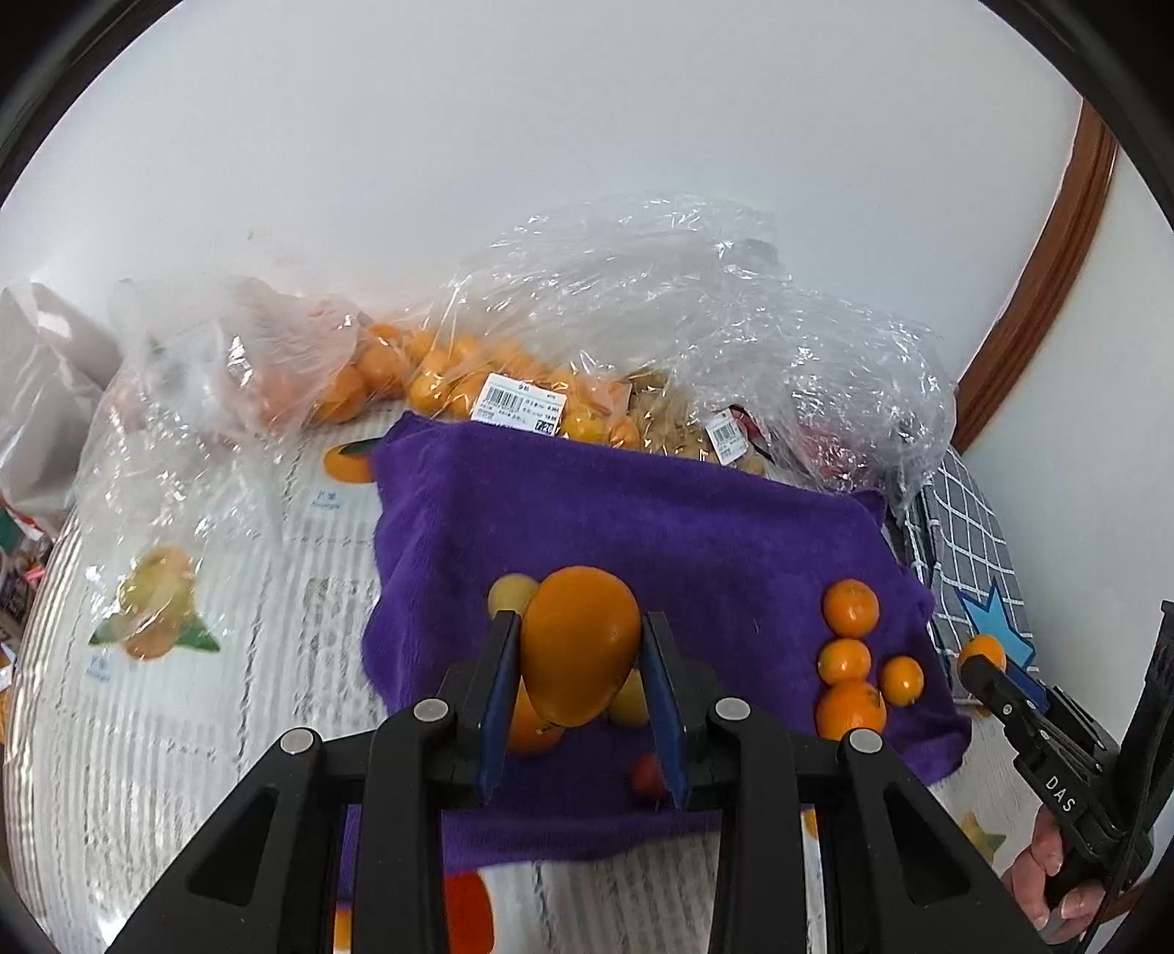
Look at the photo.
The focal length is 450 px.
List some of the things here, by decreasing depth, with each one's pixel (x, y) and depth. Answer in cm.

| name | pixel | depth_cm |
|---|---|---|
| clear plastic bag | [655, 317] | 33.0 |
| purple cloth | [740, 566] | 28.3 |
| yellow-green round fruit | [514, 592] | 19.8 |
| yellow-green round fruit | [629, 707] | 18.2 |

